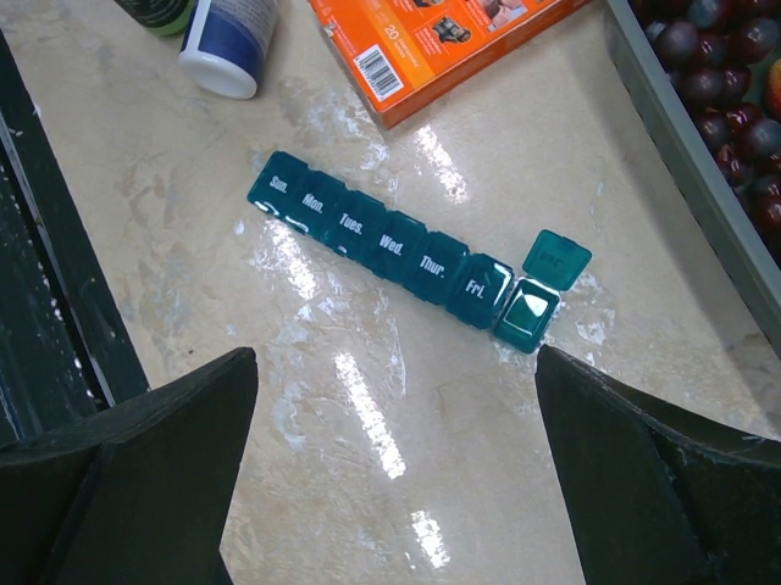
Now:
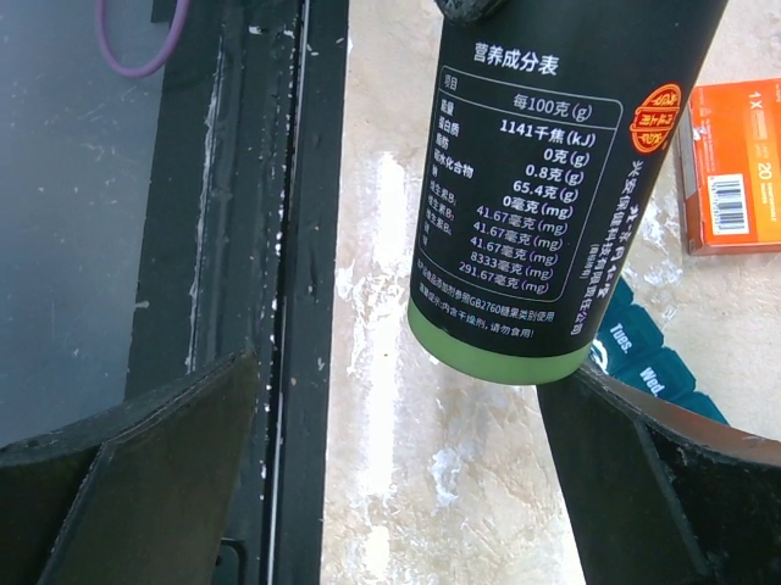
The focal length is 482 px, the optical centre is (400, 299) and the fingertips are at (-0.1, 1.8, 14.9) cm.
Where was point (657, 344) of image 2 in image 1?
[383, 212]
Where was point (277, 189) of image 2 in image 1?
[33, 263]
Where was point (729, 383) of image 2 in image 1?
[465, 214]
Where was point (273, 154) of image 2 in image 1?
[15, 235]
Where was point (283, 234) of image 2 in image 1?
[59, 300]
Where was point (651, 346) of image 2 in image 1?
[377, 217]
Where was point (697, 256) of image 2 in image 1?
[392, 128]
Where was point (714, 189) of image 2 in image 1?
[362, 66]
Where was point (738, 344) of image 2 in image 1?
[457, 179]
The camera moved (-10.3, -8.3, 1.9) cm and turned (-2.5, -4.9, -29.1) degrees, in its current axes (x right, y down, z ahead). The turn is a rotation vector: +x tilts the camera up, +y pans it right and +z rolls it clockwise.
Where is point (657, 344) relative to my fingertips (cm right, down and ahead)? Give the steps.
Match in image 1: (383, 212)
Lens distortion: small
Without the rotation = (383, 212) rotated by (2.5, 4.9, 29.1) degrees = (473, 204)
Shift in x = 473 - 657 = -184 px
Pixels from centre = 473 - 400 = 73 px
Depth = (focal length · move right - pixels from centre · move ahead) / shift = (482 · (-10.3) - 73 · 1.9) / (-184) = (-4964.6 - 138.7) / (-184) = -5103.3 / (-184) = 27.7 cm
Right of the camera = (x - centre x) · depth / focal length = (657 - 400) · 27.7 / 482 = 14.8 cm
Down from the camera = (y - centre y) · depth / focal length = (344 - 299) · 27.7 / 482 = 2.6 cm
From the fingertips = (right, down, depth) - fingertips = (14.8, 2.6, 27.7) - (-0.1, 1.8, 14.9) = (14.9, 0.8, 12.8) cm
Is that point where the fingertips would close? no
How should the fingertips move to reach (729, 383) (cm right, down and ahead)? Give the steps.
Match in image 1: (465, 214)
Lens distortion: small
Without the rotation = (465, 214) rotated by (2.5, 4.9, 29.1) degrees = (546, 245)
Shift in x = 546 - 729 = -183 px
Pixels from centre = 546 - 400 = 146 px
Depth = (focal length · move right - pixels from centre · move ahead) / shift = (482 · (-10.3) - 146 · 1.9) / (-183) = (-4964.6 - 277.4) / (-183) = -5242 / (-183) = 28.6 cm
Right of the camera ≈ 19.8 cm
Down from the camera ≈ 5.0 cm
From the fingertips = (right, down, depth) - fingertips = (19.8, 5.0, 28.6) - (-0.1, 1.8, 14.9) = (19.9, 3.2, 13.7) cm
Is that point where the fingertips would close? no
